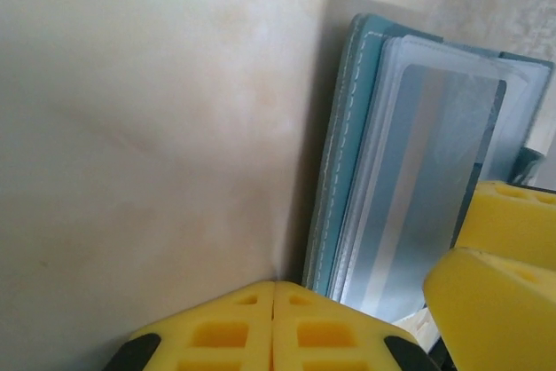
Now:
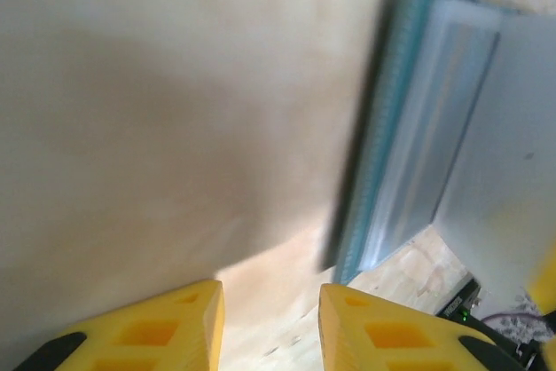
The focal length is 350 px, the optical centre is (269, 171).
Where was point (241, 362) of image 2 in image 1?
out of view
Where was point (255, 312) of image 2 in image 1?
out of view
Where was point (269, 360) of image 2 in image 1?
out of view
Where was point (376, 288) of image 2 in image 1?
hidden
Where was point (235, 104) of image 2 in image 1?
[166, 224]
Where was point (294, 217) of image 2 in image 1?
hidden
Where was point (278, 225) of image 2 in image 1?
hidden
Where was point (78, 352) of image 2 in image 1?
on the gripper
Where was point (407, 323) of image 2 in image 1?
on the gripper
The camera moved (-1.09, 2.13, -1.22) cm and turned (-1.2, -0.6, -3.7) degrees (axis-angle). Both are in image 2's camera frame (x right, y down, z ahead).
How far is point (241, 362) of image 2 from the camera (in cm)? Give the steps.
In image 1: out of view, so can't triangulate
Depth by eye ≈ 12.1 cm
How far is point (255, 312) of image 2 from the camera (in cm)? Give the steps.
In image 1: out of view, so can't triangulate
Depth by eye ≈ 11.4 cm
